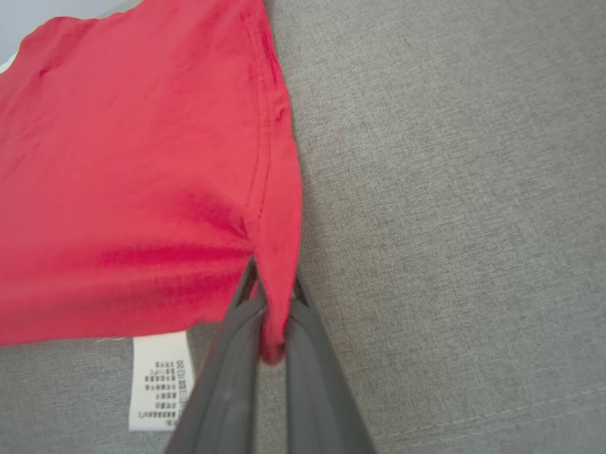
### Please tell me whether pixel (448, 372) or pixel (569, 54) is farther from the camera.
pixel (569, 54)

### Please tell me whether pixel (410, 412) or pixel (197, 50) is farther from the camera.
pixel (197, 50)

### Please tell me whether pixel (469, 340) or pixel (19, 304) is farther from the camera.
pixel (19, 304)

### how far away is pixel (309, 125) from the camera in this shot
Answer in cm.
16.5

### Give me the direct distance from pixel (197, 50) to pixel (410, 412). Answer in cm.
22.7

